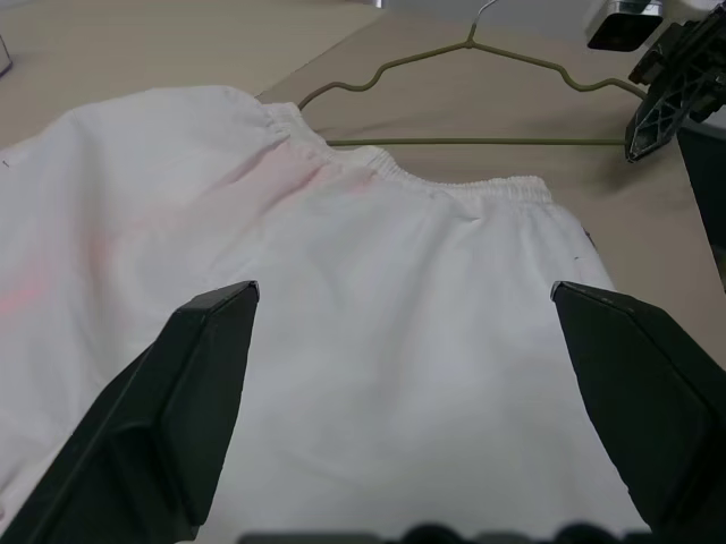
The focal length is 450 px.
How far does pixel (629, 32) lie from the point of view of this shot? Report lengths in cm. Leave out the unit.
31.9
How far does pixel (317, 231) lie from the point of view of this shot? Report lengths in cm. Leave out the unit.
24.3
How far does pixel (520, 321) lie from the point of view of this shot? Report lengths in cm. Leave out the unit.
21.2
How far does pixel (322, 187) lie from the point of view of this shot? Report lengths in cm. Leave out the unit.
27.2
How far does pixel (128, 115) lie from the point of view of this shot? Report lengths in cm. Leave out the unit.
28.9
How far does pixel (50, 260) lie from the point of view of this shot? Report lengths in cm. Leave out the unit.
21.6
